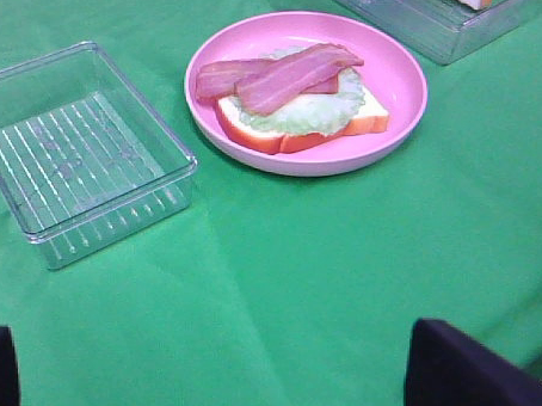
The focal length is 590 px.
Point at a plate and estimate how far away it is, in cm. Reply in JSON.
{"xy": [392, 73], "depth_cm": 54.6}
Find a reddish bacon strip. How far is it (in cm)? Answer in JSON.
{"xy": [264, 91], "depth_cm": 51.1}
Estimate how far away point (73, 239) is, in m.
0.424
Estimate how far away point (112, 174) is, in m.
0.493
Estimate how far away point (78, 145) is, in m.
0.518
